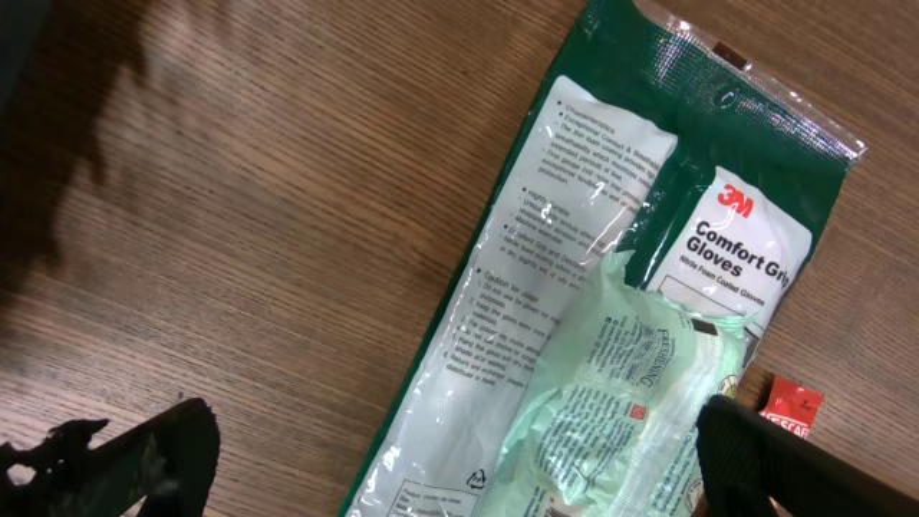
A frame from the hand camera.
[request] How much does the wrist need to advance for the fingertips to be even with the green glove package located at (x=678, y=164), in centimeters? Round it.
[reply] I'd say 11 cm.
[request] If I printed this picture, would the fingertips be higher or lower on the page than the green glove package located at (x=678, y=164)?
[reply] The fingertips are lower in the picture.
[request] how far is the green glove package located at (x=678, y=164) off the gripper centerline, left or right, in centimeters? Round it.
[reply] Maybe 8 cm right.
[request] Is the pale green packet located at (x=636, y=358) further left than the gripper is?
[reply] No.
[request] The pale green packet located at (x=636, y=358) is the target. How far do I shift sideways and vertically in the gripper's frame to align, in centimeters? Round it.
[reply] Move the gripper 6 cm right and 2 cm down.
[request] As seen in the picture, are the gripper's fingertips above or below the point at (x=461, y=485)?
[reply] In the picture, the gripper's fingertips are above the point at (x=461, y=485).
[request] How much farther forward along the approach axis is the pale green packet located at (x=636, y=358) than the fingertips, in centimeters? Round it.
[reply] About 5 cm along the axis.
